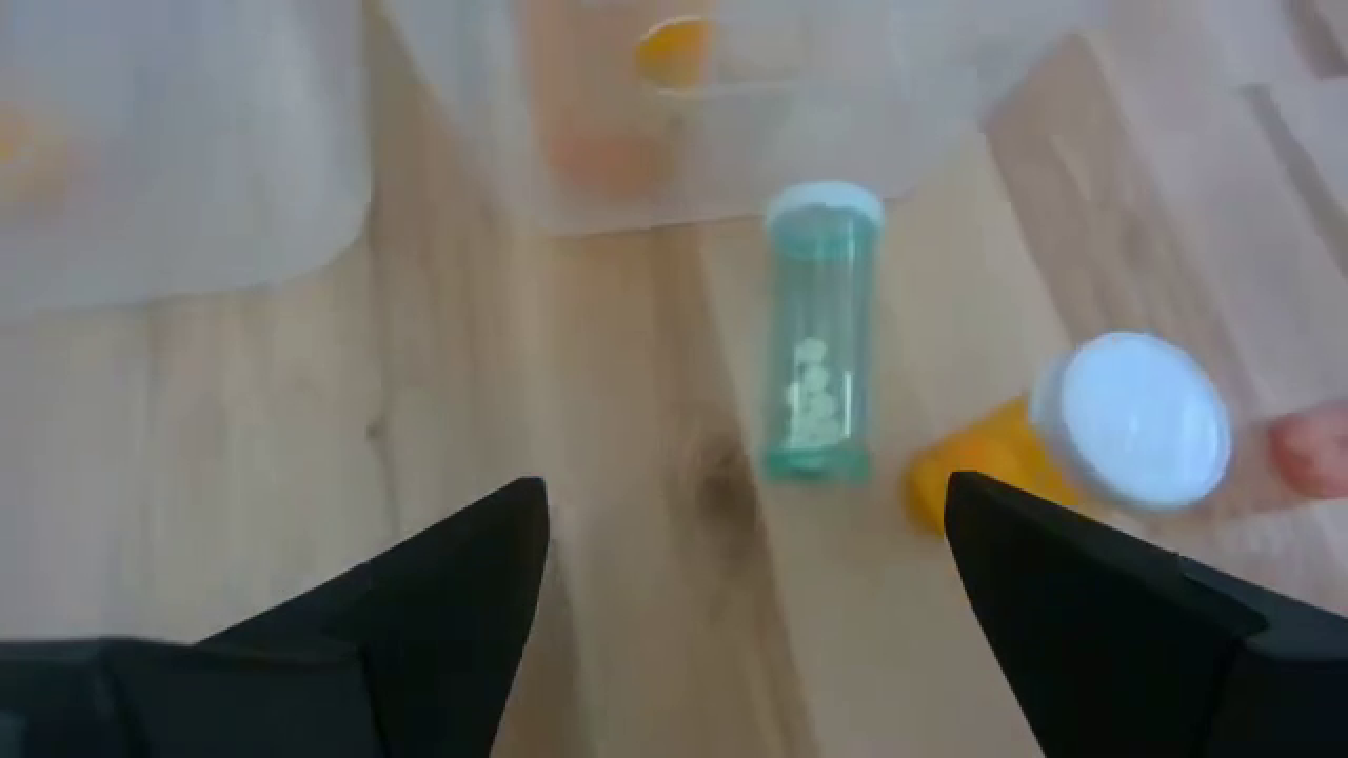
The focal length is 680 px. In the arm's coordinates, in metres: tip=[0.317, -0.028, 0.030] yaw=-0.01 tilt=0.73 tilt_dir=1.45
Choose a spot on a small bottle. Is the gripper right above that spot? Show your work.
Small bottle: at (826, 217)
Spot straight below the gripper: (710, 542)
Error right in the picture ~ 0.027 m
Error up in the picture ~ 0.074 m
Picture right, in the arm's axes = (cos(yaw), sin(yaw)) = (cos(-0.01), sin(-0.01)) = (1.000, -0.010)
Picture up, in the arm's axes = (-sin(yaw), cos(yaw)) = (0.010, 1.000)
Move = error right * picture right + error up * picture up = 0.027 * (1.000, -0.010) + 0.074 * (0.010, 1.000) = (0.028, 0.074) m
New position = tip + move = (0.317, -0.028) + (0.028, 0.074) = (0.345, 0.046) m
Distance to move = sqrt(0.028**2 + 0.074**2) = 0.079 m
Lined up (within 0.02 m)? 0.079 >= 0.02, so no
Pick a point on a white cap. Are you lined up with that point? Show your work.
White cap: at (1130, 420)
Spot straight below the gripper: (710, 542)
Error right in the picture ~ 0.052 m
Error up in the picture ~ 0.009 m
Picture right, in the arm's axes = (cos(yaw), sin(yaw)) = (cos(-0.01), sin(-0.01)) = (1.000, -0.010)
Picture up, in the arm's axes = (-sin(yaw), cos(yaw)) = (0.010, 1.000)
Move = error right * picture right + error up * picture up = 0.052 * (1.000, -0.010) + 0.009 * (0.010, 1.000) = (0.052, 0.008) m
New position = tip + move = (0.317, -0.028) + (0.052, 0.008) = (0.369, -0.020) m
Distance to move = sqrt(0.052**2 + 0.008**2) = 0.053 m
Lined up (within 0.02 m)? 0.053 >= 0.02, so no
